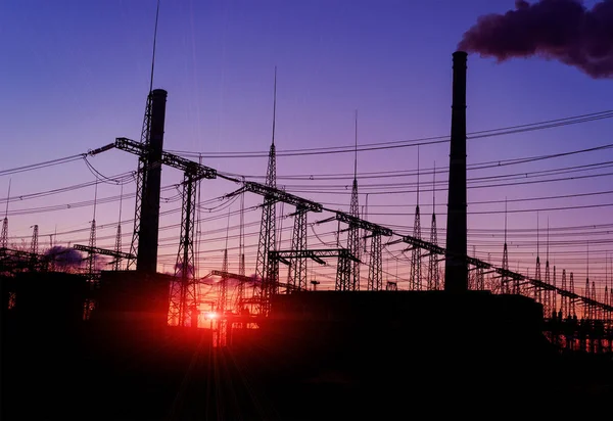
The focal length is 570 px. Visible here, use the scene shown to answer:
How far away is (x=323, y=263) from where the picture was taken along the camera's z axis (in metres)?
43.3

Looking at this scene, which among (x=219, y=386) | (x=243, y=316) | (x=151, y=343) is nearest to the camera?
(x=219, y=386)

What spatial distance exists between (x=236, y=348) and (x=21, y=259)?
2107 cm

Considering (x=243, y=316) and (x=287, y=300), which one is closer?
(x=287, y=300)

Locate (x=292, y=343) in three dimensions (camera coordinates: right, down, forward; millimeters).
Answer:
(-909, 8786, 37531)

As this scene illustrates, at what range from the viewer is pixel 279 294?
41531mm

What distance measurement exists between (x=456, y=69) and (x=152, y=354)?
25.7 m

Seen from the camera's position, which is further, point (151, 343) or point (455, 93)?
point (151, 343)

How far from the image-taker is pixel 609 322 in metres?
60.3

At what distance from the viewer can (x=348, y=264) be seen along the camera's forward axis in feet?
145

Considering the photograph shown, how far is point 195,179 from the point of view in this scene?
1629 inches

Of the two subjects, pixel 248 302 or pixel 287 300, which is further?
pixel 248 302

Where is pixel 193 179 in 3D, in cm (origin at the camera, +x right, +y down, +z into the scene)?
(-821, -227, 4144)

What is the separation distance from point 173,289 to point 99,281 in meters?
9.33

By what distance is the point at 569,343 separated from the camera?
2218 inches

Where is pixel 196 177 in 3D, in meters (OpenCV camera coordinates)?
(-7.98, -2.41, 41.41)

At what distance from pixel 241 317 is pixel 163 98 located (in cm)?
2042

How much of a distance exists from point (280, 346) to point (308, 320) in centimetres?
297

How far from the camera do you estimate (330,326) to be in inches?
1383

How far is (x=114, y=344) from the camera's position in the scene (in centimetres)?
3869

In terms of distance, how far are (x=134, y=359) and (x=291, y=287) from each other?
16.0 m

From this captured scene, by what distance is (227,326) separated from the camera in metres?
54.5

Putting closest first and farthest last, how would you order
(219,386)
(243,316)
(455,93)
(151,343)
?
(219,386) → (455,93) → (151,343) → (243,316)
